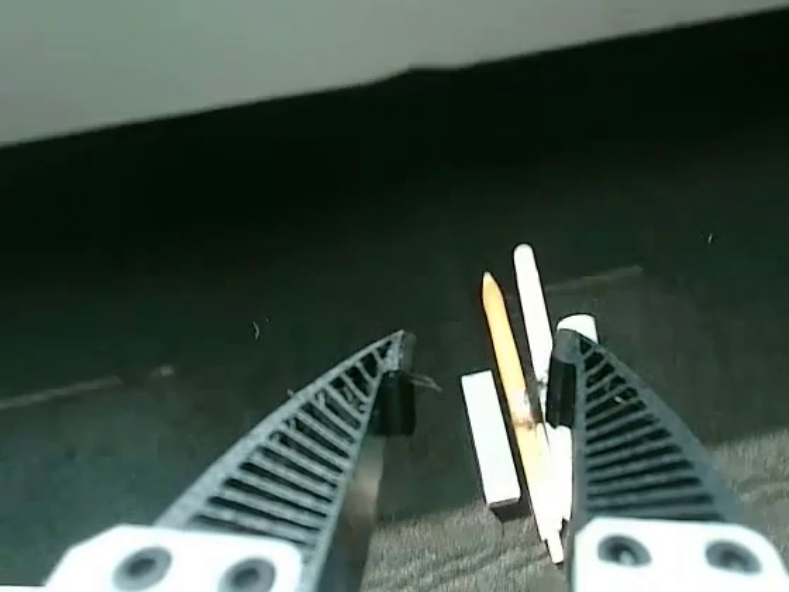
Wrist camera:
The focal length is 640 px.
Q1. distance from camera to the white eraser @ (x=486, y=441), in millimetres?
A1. about 303 millimetres

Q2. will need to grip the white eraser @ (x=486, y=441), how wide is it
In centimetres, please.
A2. about 1.7 centimetres

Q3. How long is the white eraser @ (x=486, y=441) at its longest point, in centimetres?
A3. about 6.2 centimetres

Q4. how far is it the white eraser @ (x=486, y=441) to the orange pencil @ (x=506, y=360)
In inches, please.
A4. about 1.6 inches

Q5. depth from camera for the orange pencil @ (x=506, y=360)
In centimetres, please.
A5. about 32.0 centimetres

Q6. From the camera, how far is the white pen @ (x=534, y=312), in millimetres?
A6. about 330 millimetres

